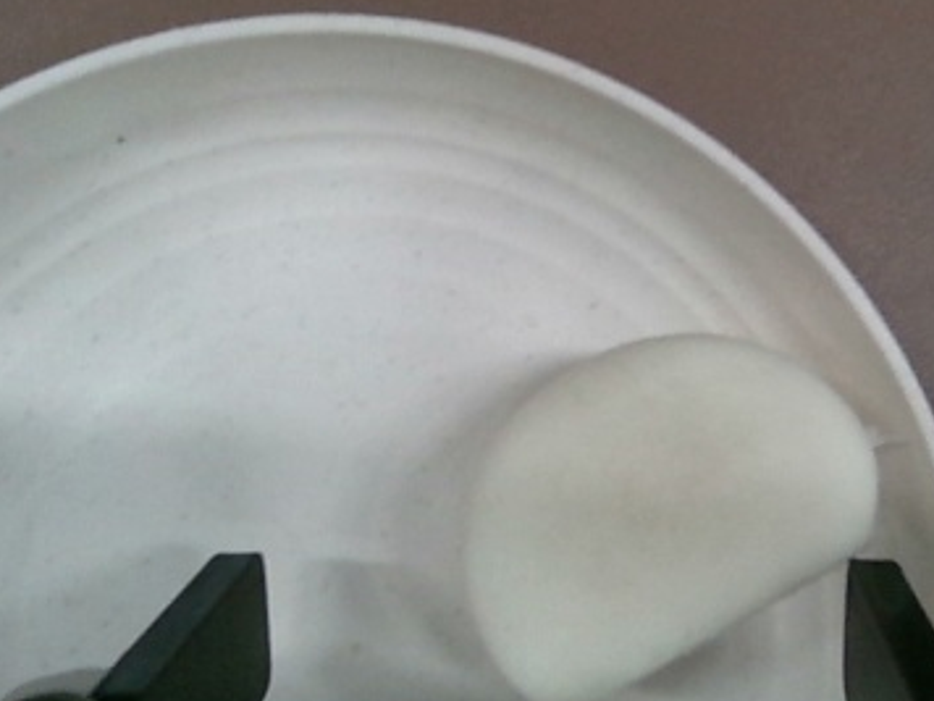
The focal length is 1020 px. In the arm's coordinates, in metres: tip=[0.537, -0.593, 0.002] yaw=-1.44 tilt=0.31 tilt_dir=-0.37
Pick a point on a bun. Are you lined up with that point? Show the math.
Bun: pixel (665, 515)
Going straight down, the gripper lands at: (555, 621)
Error right in the image ≈ 0.013 m
Error up in the image ≈ 0.020 m
Image right, in the arm's axes = (cos(yaw), sin(yaw)) = (cos(-1.44), sin(-1.44)) = (0.130, -0.991)
Image up, in the arm's axes = (-sin(yaw), cos(yaw)) = (0.991, 0.130)
Move = error right × image right + error up × image up = 0.013 × (0.130, -0.991) + 0.020 × (0.991, 0.130) = (0.022, -0.010) m
Target = tip + move = (0.537, -0.593) + (0.022, -0.010) = (0.559, -0.603) m
Distance to move = √(0.022² + (-0.010)²) = 0.024 m
Lined up (within 0.02 m)? 0.024 ≥ 0.02, so no
